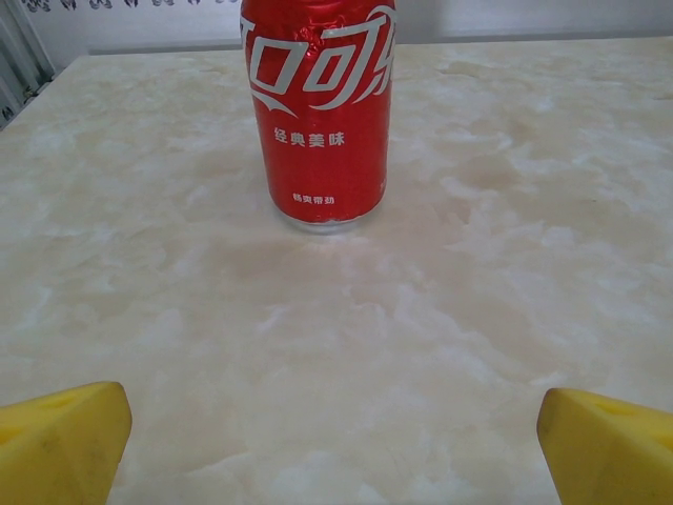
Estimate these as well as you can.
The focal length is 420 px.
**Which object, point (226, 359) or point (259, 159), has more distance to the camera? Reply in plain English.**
From the camera's viewpoint, the farther of point (226, 359) and point (259, 159) is point (259, 159).

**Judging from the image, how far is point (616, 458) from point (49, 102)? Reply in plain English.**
The estimated distance from point (49, 102) to point (616, 458) is 425 millimetres.

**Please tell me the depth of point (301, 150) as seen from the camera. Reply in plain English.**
Point (301, 150) is at a depth of 187 millimetres.

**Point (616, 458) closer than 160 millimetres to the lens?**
yes

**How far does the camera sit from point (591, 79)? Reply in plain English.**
Point (591, 79) sits 330 millimetres from the camera.

